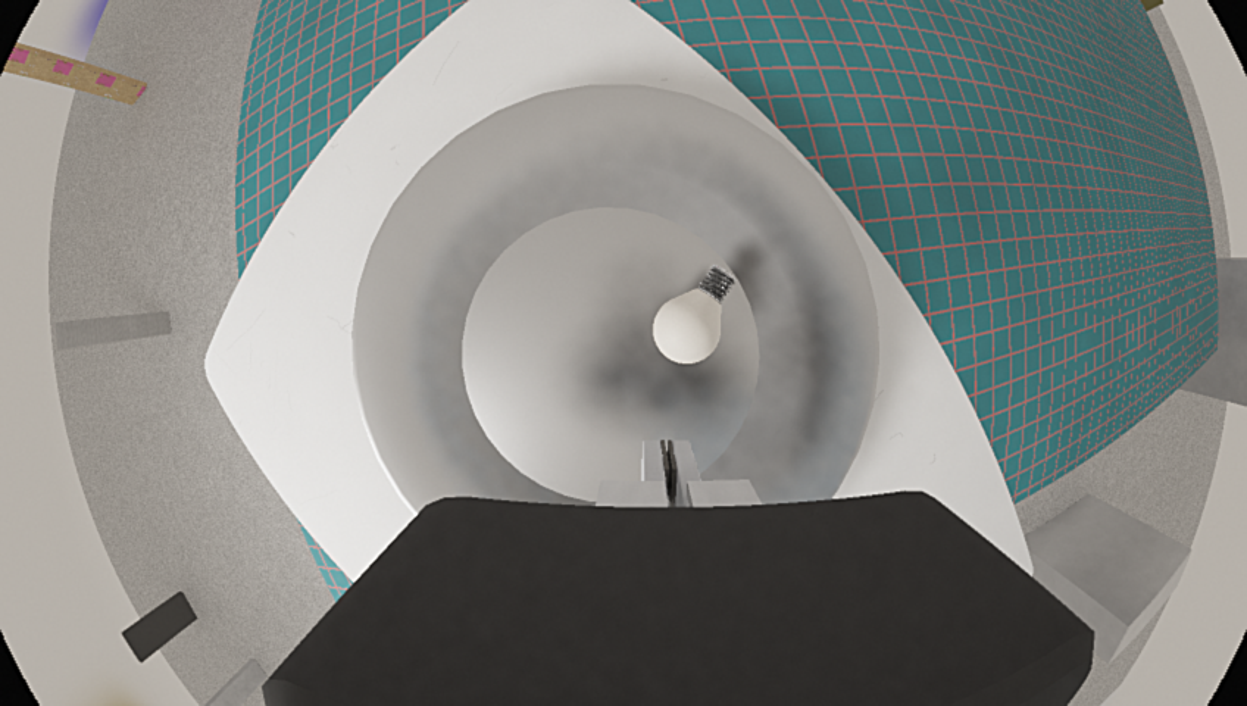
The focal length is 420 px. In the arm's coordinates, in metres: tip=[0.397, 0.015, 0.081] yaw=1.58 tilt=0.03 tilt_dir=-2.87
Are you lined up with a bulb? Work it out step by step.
Bulb: at (693, 319)
Going straight down, the gripper lands at: (660, 425)
Offset right in the image: about 0.009 m
Offset up in the image: about 0.048 m
Image right, in the arm's axes = (cos(yaw), sin(yaw)) = (cos(1.58), sin(1.58)) = (-0.009, 1.000)
Image up, in the arm's axes = (-sin(yaw), cos(yaw)) = (-1.000, -0.009)
Move = offset right * image right + offset up * image up = 0.009 * (-0.009, 1.000) + 0.048 * (-1.000, -0.009) = (-0.048, 0.009) m
Goal = tip + move = (0.397, 0.015) + (-0.048, 0.009) = (0.349, 0.024) m
Distance to move = sqrt((-0.048)^2 + 0.009^2) = 0.049 m
Lined up (within 0.02 m)? 0.049 >= 0.02, so no
